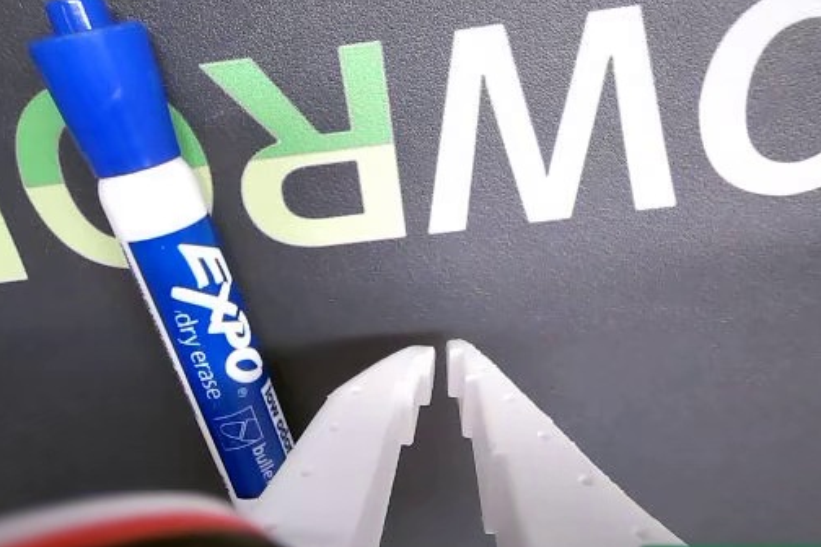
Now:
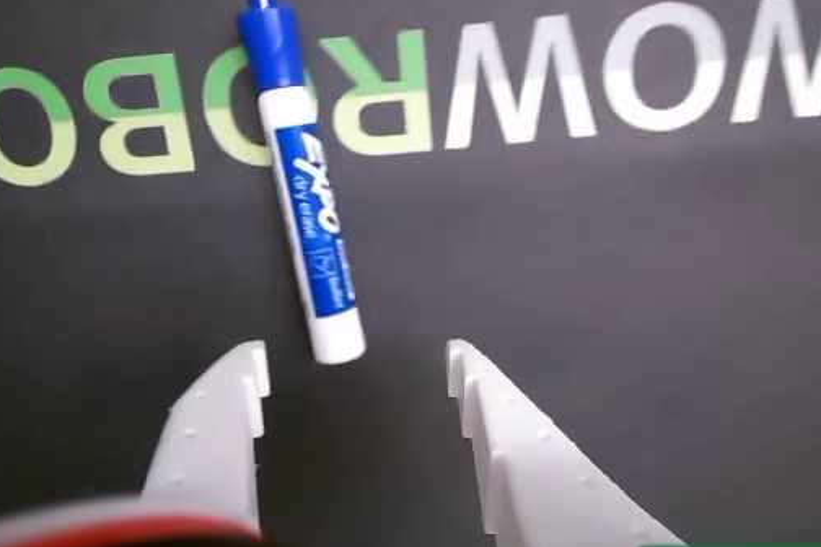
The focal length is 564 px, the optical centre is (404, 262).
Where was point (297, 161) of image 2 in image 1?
[176, 291]
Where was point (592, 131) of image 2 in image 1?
[671, 200]
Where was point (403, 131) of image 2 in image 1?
[357, 209]
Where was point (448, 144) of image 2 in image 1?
[433, 226]
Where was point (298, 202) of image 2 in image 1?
[187, 351]
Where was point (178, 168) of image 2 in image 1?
[1, 277]
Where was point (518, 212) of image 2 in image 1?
[548, 322]
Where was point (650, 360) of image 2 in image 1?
[733, 503]
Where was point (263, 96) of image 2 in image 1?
[103, 187]
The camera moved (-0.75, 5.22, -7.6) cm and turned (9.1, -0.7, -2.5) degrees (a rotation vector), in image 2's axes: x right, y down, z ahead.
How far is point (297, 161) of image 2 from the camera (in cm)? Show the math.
In image 1: (176, 291)
Lens distortion: small
Without the rotation = (176, 291) rotated by (-9.1, 0.7, 2.5) degrees = (177, 372)
Disparity in y = 372 − 161 = 211 px
Pixels from centre = 372 − 262 = 110 px
Depth = (focal length × move down − pixels from centre × move ahead) ÷ disparity = (564 × 5.22 − 110 × (-7.6)) ÷ 211 = (2944.08 − (-836)) ÷ 211 = 3780.08 ÷ 211 = 17.9 cm
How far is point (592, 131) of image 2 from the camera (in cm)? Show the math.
In image 1: (671, 200)
Lens distortion: small
Without the rotation = (671, 200) rotated by (-9.1, 0.7, 2.5) degrees = (679, 302)
Disparity in y = 302 − 131 = 171 px
Pixels from centre = 302 − 262 = 40 px
Depth = (focal length × move down − pixels from centre × move ahead) ÷ disparity = (564 × 5.22 − 40 × (-7.6)) ÷ 171 = (2944.08 − (-304)) ÷ 171 = 3248.08 ÷ 171 = 19.0 cm
